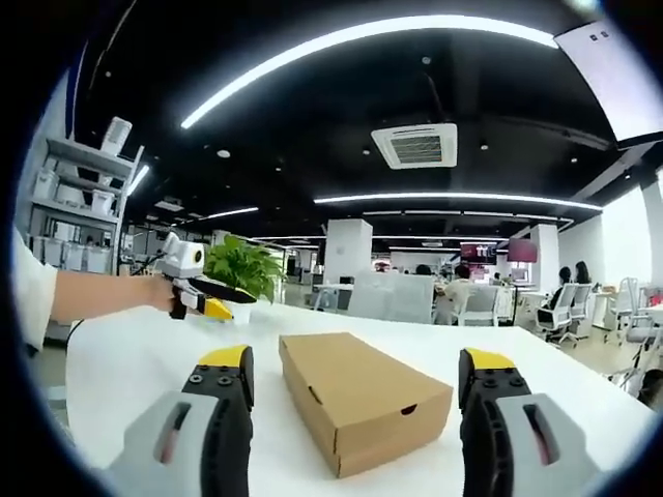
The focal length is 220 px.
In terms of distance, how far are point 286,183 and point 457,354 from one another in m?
3.952

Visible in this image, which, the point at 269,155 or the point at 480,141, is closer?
the point at 480,141

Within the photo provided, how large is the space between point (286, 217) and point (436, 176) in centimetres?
376.5

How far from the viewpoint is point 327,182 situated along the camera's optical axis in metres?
3.780

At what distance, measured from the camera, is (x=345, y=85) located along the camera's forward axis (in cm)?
167.9

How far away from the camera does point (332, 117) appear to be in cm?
217.2

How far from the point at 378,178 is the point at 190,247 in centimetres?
352.0

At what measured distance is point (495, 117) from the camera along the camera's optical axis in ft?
5.532

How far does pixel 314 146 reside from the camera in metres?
2.745

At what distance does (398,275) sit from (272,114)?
228.7 centimetres

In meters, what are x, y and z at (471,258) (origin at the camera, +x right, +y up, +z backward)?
(1.941, -0.095, -3.063)

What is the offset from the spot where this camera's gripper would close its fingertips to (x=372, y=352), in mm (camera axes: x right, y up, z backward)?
(30, -121, -226)

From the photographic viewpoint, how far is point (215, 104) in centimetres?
156.8

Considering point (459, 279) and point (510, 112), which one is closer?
point (510, 112)

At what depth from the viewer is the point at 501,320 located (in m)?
2.797

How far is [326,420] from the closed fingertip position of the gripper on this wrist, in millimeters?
113

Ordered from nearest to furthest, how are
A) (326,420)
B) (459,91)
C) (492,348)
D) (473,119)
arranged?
(326,420) < (492,348) < (459,91) < (473,119)

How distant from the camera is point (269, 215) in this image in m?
5.312

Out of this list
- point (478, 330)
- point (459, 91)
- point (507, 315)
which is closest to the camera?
point (478, 330)

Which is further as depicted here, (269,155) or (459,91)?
(269,155)

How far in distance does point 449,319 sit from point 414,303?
1794 mm

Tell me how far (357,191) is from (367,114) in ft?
6.538

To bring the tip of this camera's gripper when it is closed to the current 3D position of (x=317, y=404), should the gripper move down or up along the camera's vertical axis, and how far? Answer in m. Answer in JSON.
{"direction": "down", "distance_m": 0.103}

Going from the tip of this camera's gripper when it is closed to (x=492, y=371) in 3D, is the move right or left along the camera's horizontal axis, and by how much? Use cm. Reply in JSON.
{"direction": "right", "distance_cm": 5.2}

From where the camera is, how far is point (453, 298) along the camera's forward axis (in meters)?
2.478

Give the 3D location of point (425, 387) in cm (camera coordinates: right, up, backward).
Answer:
(9.3, -16.5, -21.7)

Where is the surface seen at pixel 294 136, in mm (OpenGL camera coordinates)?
(-711, 1528, -2515)
